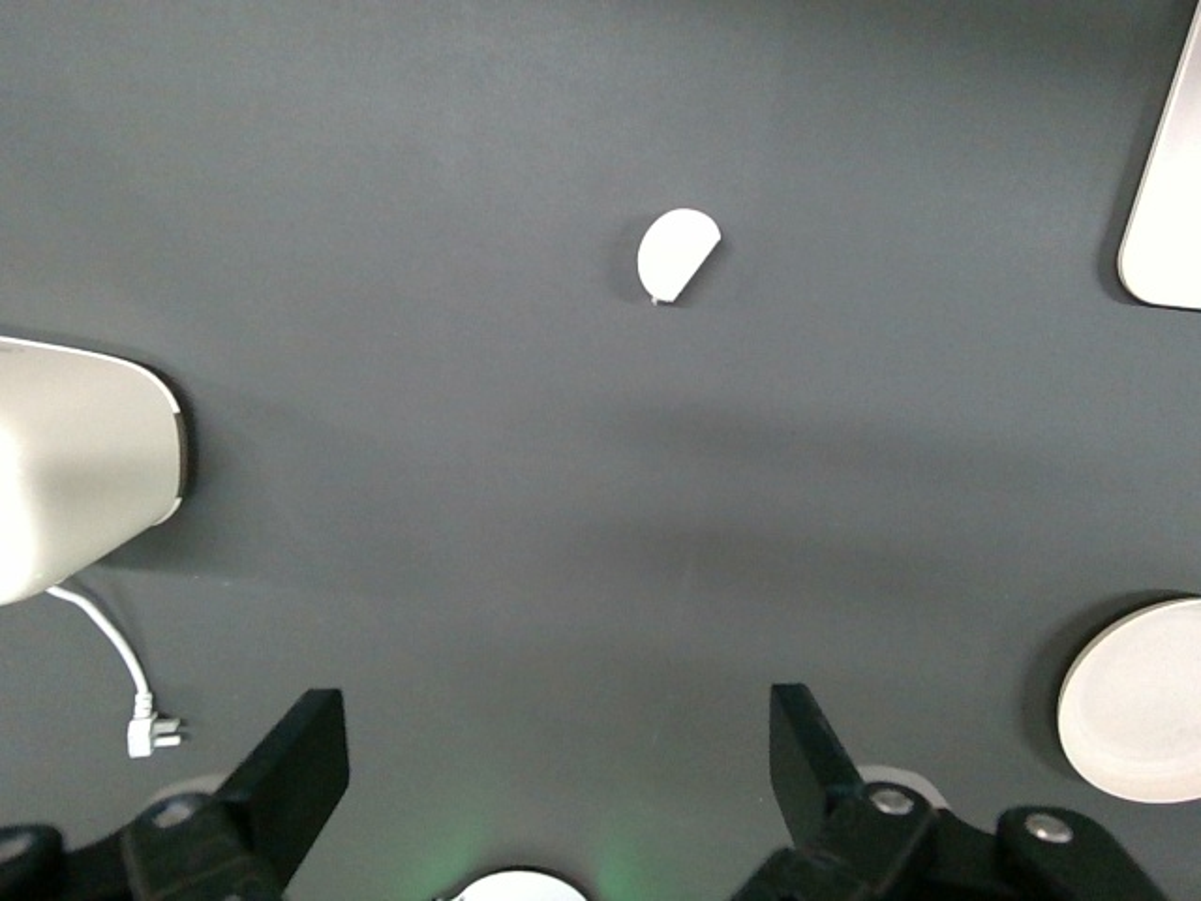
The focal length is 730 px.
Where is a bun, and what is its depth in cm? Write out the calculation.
Location: (676, 254)
Endpoints: (645, 289), (701, 212)
Size in pixels = √((701 − 645)² + (289 − 212)²) = 95 px
True size ≈ 6.5 cm
Distance = focal length × true size ÷ size in pixels = 730 × 6.5 ÷ 95 = 49.9 cm
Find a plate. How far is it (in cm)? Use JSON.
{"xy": [1134, 706], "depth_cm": 60.7}
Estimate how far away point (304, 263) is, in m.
0.528
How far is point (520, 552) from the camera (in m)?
0.594
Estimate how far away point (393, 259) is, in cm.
52.6
